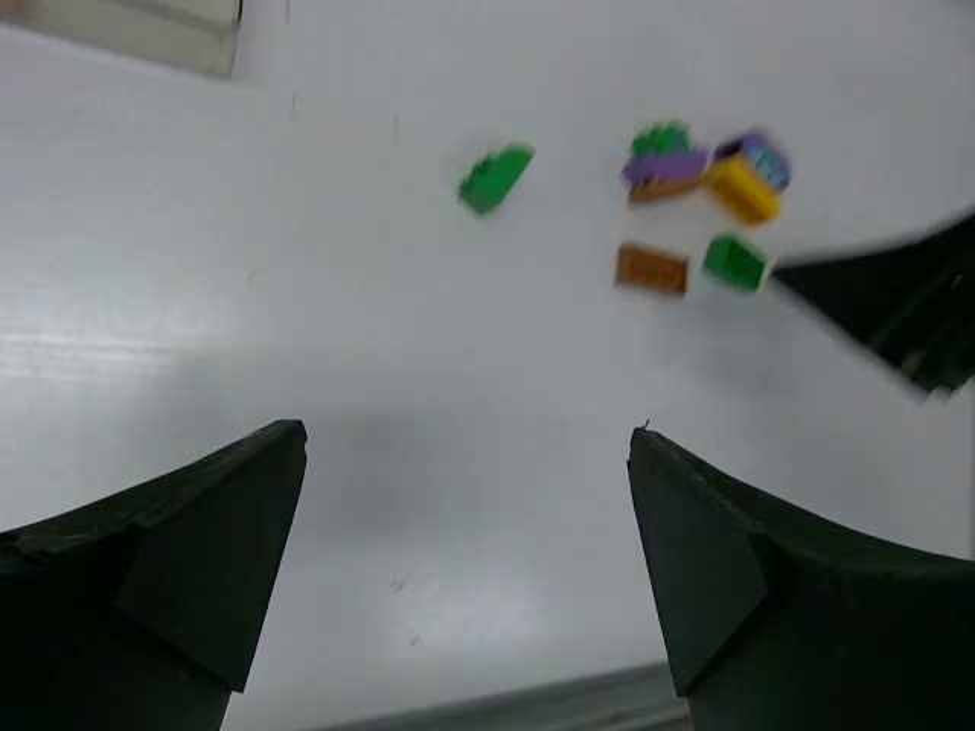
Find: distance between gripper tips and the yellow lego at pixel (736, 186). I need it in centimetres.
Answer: 43 centimetres in a straight line.
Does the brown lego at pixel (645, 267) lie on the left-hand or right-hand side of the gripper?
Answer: I'm going with right.
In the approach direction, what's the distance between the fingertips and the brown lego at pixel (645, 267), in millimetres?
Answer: The brown lego at pixel (645, 267): 276 millimetres.
